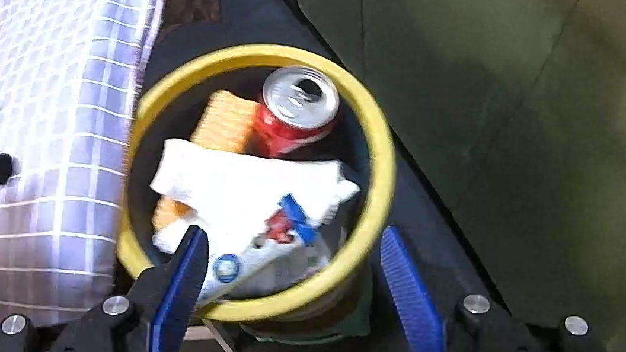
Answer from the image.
1. Estimate how far from the lens the can at pixel (298, 108) is.
The estimated depth of the can at pixel (298, 108) from the camera is 10.5 in.
2. Would the can at pixel (298, 108) make it through a 5 in-wide passage? Reply YES or NO.
YES
